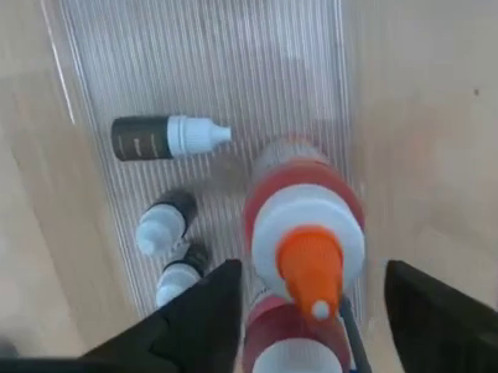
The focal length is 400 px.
the white cap @ (196, 135) longest dimension	26mm
the white cap @ (196, 135) span across	14mm
